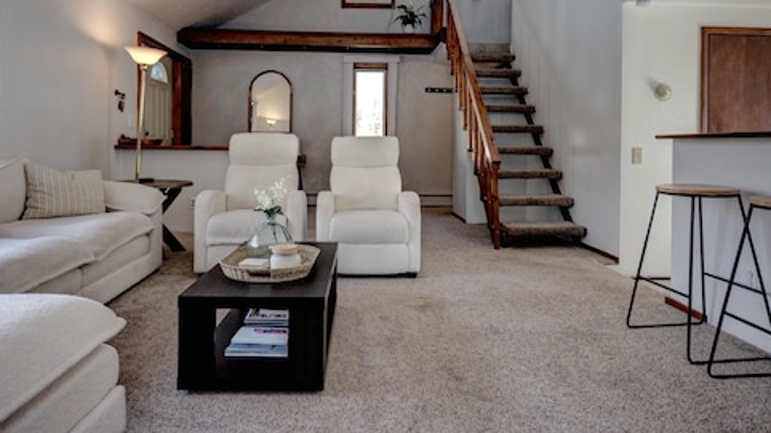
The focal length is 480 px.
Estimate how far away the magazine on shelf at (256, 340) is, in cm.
198.0
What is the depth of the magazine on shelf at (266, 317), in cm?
218.4
